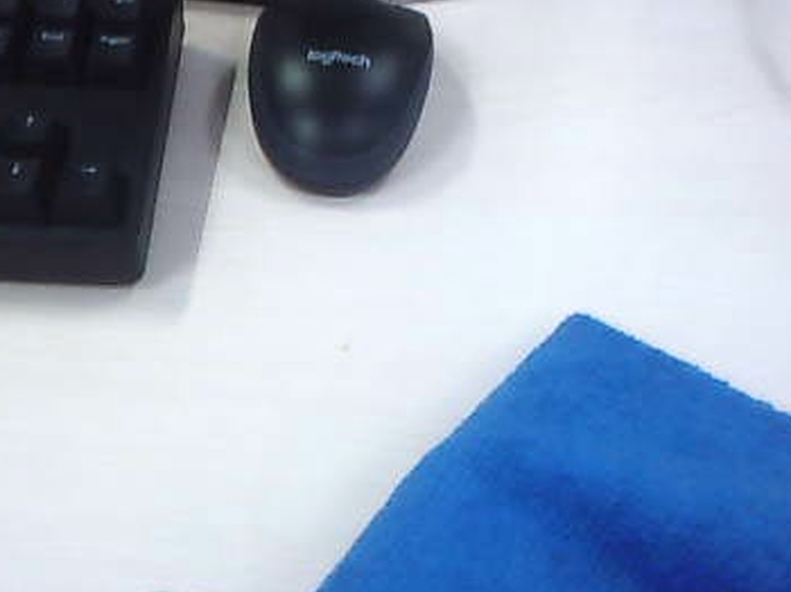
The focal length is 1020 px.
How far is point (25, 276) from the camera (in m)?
0.28
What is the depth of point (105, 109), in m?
0.31
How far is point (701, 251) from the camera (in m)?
0.31
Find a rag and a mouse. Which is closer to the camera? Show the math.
Rag: pixel (645, 563), depth ≈ 19.9 cm
Mouse: pixel (340, 91), depth ≈ 31.8 cm
Depths: 19.9 < 31.8
Closer: rag
